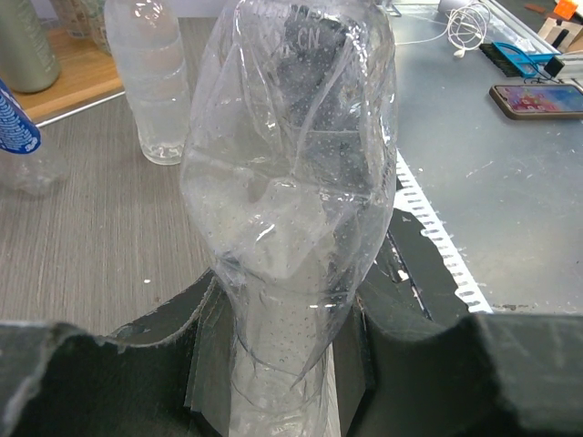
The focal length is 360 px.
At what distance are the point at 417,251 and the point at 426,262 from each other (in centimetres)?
1.5

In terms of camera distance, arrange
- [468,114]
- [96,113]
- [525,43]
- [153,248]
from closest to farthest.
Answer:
[153,248], [96,113], [468,114], [525,43]

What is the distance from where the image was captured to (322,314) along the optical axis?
0.307 feet

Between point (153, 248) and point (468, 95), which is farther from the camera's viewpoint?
point (468, 95)

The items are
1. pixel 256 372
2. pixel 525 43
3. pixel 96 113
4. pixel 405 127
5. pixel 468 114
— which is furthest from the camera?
pixel 525 43

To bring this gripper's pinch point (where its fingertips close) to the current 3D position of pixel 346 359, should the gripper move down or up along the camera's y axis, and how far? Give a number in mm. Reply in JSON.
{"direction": "down", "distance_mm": 17}

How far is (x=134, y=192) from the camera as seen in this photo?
1.273ft

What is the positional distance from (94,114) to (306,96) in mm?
460

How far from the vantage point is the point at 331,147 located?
88 mm

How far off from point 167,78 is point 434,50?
52.4cm

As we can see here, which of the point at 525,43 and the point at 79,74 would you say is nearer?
the point at 79,74

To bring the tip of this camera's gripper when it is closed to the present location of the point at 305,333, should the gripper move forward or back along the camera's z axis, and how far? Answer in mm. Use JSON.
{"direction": "back", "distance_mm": 54}

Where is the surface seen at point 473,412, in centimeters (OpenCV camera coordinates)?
(1.9, 2.0, 3.7)

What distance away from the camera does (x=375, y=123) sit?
8.8 centimetres

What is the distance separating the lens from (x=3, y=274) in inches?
12.53

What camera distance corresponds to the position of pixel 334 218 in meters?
0.086

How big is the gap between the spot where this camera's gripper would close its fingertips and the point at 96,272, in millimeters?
255

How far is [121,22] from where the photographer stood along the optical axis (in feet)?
0.947

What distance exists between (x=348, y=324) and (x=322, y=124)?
0.050m

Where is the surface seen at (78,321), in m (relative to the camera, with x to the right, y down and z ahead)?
(-0.181, 0.086, 0.301)

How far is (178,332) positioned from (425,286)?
1.080ft

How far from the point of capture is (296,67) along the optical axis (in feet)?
0.287

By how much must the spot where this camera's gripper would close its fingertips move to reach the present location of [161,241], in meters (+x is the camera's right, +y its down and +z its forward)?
(-0.127, 0.003, 0.206)

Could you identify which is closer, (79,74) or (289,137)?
(289,137)

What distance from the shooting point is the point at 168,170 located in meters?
0.412

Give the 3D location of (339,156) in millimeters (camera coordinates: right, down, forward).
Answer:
(11, -16, 88)

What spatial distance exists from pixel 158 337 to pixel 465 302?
0.347m
